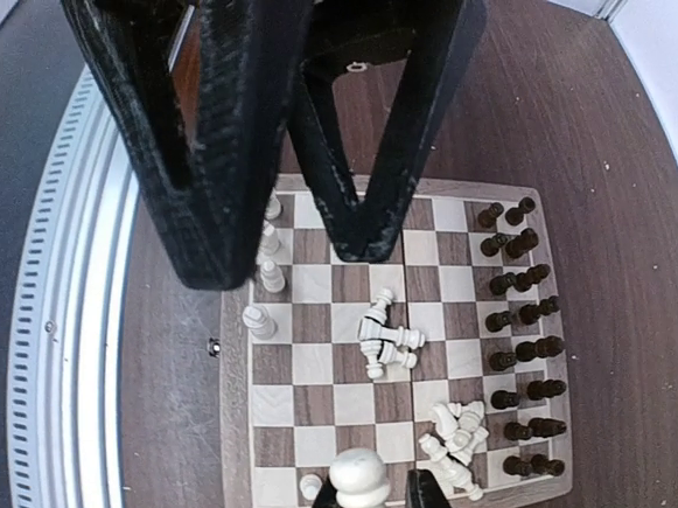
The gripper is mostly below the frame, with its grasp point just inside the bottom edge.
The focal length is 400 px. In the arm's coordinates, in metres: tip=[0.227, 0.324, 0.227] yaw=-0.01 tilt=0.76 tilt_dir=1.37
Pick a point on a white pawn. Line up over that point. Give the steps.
White pawn: at (358, 478)
Spot straight below the gripper: (332, 437)
Error right in the image: about -0.008 m (measured parallel to the ground, though from here the point appears right of the landing spot)
Error up in the image: about 0.008 m (measured parallel to the ground, though from here the point appears below the landing spot)
Image right, in the arm's axes = (cos(yaw), sin(yaw)) = (cos(-0.01), sin(-0.01)) = (1.000, -0.010)
Image up, in the arm's axes = (-sin(yaw), cos(yaw)) = (0.010, 1.000)
Move = error right * image right + error up * image up = -0.008 * (1.000, -0.010) + 0.008 * (0.010, 1.000) = (-0.008, 0.008) m
Goal = tip + move = (0.227, 0.324) + (-0.008, 0.008) = (0.219, 0.332) m
Distance to move = sqrt((-0.008)^2 + 0.008^2) = 0.011 m
Lined up already (within 0.02 m)? 0.011 < 0.02, so yes
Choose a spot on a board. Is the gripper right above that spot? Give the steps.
Board: at (301, 403)
Spot straight below the gripper: (332, 437)
Error right in the image: about -0.022 m
Error up in the image: about 0.025 m
Image right, in the arm's axes = (cos(yaw), sin(yaw)) = (cos(-0.01), sin(-0.01)) = (1.000, -0.010)
Image up, in the arm's axes = (-sin(yaw), cos(yaw)) = (0.010, 1.000)
Move = error right * image right + error up * image up = -0.022 * (1.000, -0.010) + 0.025 * (0.010, 1.000) = (-0.022, 0.025) m
Goal = tip + move = (0.227, 0.324) + (-0.022, 0.025) = (0.205, 0.349) m
Distance to move = sqrt((-0.022)^2 + 0.025^2) = 0.033 m
Lined up (within 0.02 m)? 0.033 >= 0.02, so no
